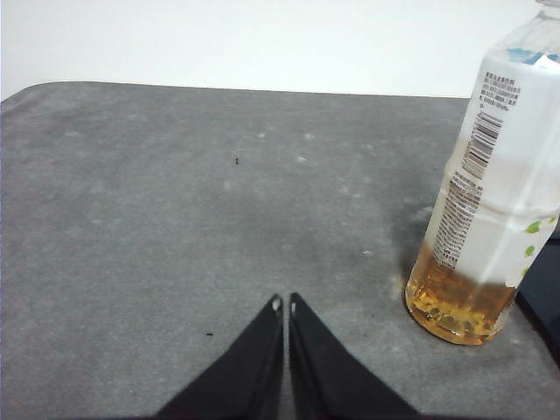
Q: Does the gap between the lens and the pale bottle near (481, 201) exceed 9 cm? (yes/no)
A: yes
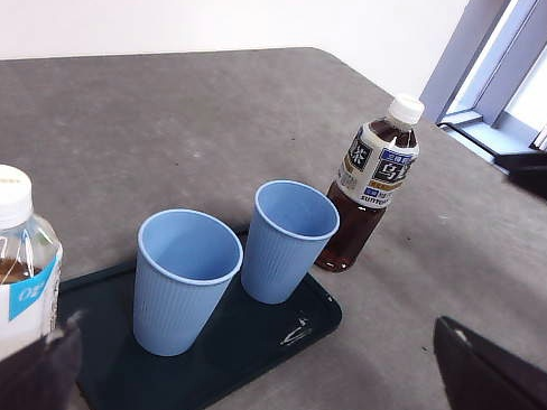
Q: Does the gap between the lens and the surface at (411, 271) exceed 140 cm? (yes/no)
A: no
